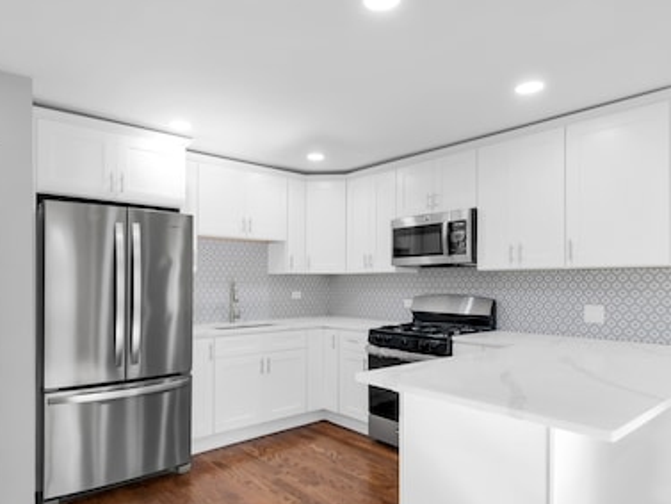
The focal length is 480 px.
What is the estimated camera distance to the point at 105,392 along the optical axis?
2.77m

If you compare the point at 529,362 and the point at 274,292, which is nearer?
the point at 529,362

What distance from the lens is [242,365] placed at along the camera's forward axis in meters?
3.80

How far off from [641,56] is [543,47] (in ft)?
1.71

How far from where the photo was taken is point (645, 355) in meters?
2.62

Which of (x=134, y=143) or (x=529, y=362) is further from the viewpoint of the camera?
(x=134, y=143)

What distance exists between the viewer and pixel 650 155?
2.93 meters

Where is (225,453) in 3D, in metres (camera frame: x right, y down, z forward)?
(-0.87, 1.59, 3.57)

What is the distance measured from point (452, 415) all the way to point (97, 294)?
2154 mm

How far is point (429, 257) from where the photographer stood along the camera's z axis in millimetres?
3877

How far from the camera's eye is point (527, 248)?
3.42m

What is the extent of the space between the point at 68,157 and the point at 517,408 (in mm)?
2914

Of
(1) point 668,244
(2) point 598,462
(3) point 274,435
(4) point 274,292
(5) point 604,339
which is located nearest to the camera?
(2) point 598,462

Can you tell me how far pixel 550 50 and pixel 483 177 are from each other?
1302mm

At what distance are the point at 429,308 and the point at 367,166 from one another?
4.79 ft

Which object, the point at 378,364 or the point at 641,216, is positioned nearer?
the point at 641,216

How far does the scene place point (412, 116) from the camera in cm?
333

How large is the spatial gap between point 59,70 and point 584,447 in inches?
116

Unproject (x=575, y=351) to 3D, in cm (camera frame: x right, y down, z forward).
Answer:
(134, 57, 275)

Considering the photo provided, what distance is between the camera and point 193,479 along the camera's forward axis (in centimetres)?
304

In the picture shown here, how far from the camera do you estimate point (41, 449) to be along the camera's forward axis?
101 inches

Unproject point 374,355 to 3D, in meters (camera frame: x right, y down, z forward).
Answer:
(0.30, 0.85, 3.83)

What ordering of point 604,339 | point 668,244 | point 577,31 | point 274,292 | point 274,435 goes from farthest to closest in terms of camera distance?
point 274,292 > point 274,435 > point 604,339 > point 668,244 > point 577,31
